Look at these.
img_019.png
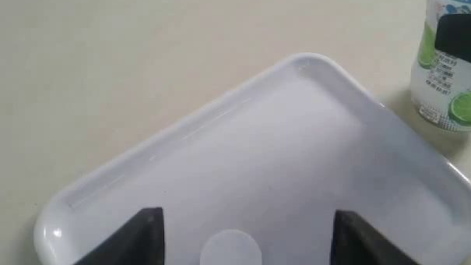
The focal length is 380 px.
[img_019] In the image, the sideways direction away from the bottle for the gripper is left.
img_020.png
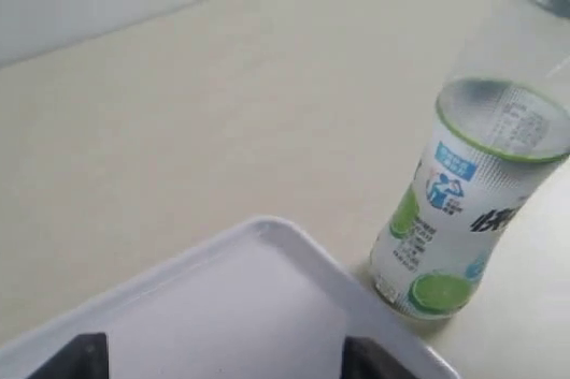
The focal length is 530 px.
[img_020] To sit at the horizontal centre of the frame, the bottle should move left.
